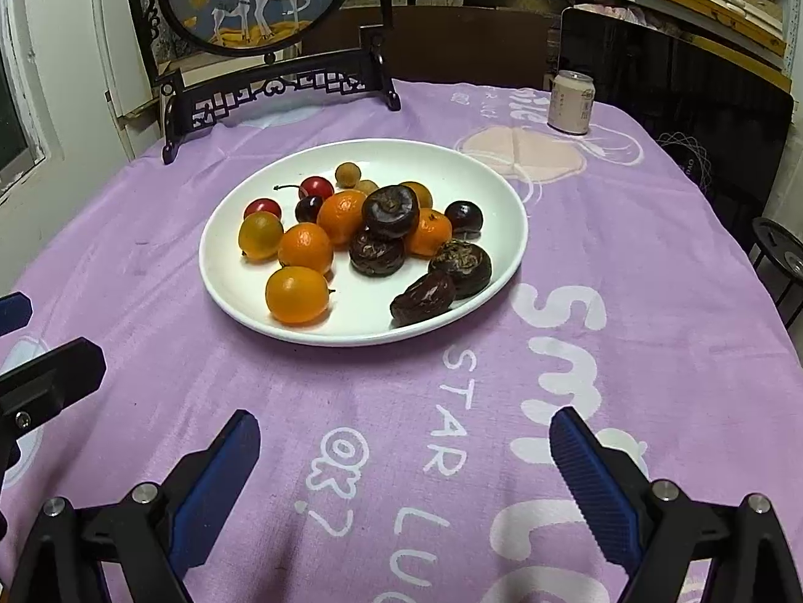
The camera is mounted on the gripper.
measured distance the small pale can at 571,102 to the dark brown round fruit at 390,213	387 millimeters
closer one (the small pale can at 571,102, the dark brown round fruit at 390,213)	the dark brown round fruit
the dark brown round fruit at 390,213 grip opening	38 millimeters
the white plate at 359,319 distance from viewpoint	245 millimeters
